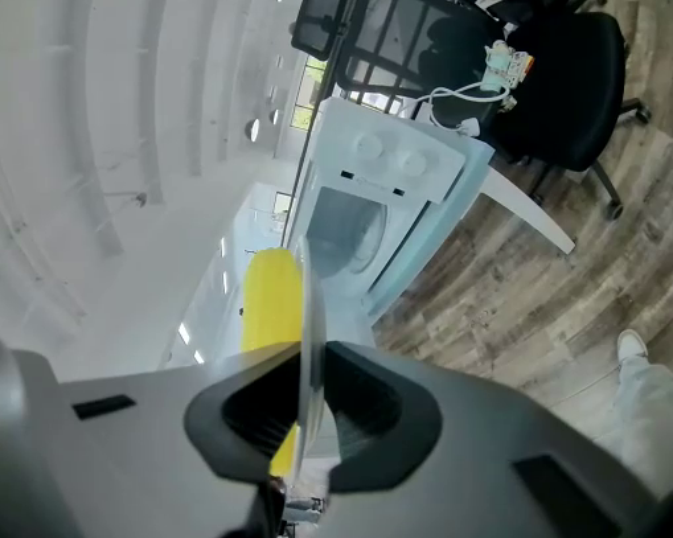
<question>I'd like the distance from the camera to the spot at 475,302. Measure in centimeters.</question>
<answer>93.8 cm</answer>
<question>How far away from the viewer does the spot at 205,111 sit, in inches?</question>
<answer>113.7 in</answer>
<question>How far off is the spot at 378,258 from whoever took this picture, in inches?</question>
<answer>18.1 in</answer>
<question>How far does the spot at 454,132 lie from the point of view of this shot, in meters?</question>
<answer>0.298 m</answer>
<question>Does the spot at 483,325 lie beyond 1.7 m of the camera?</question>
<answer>no</answer>
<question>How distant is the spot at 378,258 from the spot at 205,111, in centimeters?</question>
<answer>492.6 cm</answer>
